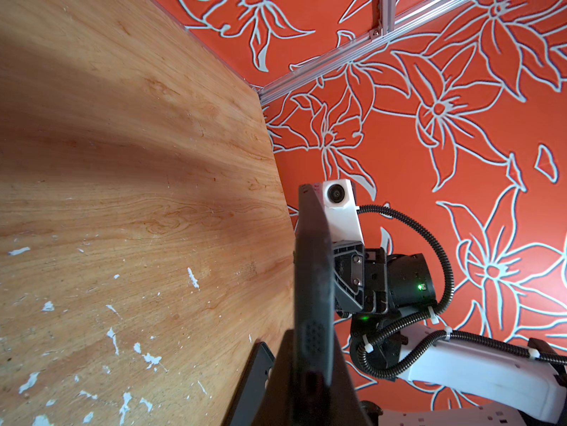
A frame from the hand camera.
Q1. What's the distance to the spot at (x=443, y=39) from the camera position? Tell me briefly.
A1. Estimated at 57.5 centimeters.

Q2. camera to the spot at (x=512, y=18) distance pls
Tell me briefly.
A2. About 51.4 centimeters from the camera.

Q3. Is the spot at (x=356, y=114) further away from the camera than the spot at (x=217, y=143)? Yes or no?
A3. Yes

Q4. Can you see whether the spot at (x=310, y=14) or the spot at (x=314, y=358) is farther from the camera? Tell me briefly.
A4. It would be the spot at (x=310, y=14).

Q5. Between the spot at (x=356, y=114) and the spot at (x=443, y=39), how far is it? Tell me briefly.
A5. Just about 27.4 centimeters.

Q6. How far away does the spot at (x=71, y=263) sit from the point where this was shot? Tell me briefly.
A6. I'd estimate 21.8 centimeters.

